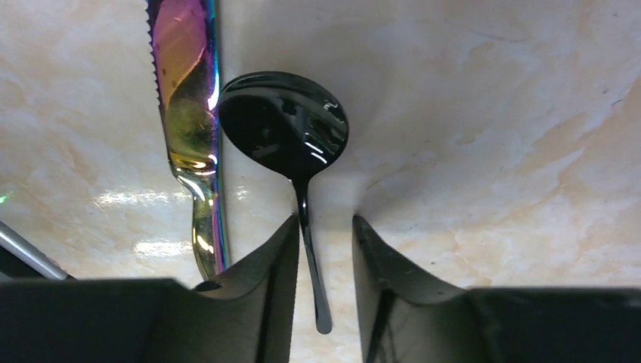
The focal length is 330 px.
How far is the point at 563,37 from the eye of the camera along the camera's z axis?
0.088 metres

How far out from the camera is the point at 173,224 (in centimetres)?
15.7

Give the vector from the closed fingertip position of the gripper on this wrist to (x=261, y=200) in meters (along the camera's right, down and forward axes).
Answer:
(-0.028, -0.011, -0.008)

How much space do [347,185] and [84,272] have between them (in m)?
0.177

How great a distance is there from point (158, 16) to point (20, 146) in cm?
8.9

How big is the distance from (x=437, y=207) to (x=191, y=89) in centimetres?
10.5

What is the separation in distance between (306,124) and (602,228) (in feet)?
0.469

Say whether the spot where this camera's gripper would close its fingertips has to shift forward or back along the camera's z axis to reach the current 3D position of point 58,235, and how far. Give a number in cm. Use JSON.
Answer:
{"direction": "forward", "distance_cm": 2.0}

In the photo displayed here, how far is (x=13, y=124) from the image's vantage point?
118 millimetres

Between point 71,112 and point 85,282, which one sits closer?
point 85,282

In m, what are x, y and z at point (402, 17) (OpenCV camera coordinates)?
(0.020, -0.044, 0.086)

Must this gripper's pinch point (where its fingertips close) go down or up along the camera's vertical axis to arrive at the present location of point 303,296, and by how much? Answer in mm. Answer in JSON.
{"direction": "down", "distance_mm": 53}

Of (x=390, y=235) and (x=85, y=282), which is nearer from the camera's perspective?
(x=85, y=282)

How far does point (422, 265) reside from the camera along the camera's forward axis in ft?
0.567

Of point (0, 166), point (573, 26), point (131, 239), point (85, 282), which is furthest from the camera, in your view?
point (131, 239)

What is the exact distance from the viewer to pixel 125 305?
1.26 inches

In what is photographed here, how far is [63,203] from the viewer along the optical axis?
0.491ft

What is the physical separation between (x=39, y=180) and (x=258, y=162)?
0.105 metres

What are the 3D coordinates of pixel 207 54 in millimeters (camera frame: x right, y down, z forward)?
(-34, -37, 94)

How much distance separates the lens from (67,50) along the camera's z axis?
97 mm

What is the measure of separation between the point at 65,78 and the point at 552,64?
15.0 cm

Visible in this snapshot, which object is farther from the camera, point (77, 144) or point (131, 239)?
point (131, 239)

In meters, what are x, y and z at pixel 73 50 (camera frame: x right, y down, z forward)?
(-0.076, -0.040, 0.097)

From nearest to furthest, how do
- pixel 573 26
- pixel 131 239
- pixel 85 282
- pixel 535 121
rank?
pixel 85 282, pixel 573 26, pixel 535 121, pixel 131 239

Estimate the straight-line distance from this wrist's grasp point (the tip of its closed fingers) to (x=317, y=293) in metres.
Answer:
0.070

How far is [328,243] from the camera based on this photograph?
162mm

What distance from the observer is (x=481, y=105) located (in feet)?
0.342
